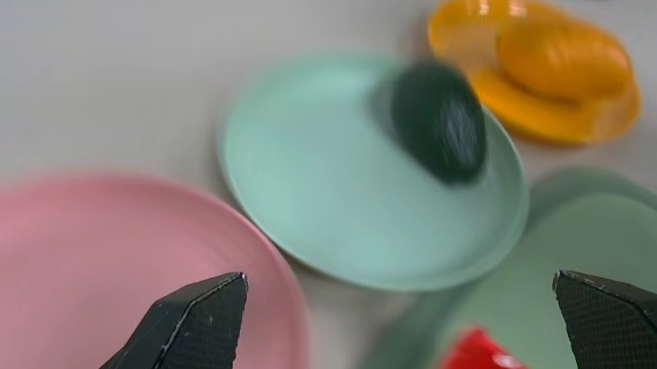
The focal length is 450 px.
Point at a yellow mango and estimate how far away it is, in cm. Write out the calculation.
Position in the image: (568, 59)
Opposite edges: (499, 60), (630, 60)
Size in pixels = 630 - 499 = 131 px
True size ~ 9.8 cm
Distance from the camera = focal length * true size / size in pixels = 450 * 9.8 / 131 = 33.7 cm
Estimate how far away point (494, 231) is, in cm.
27.4
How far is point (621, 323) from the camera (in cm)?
7.6
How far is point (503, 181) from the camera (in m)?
0.291
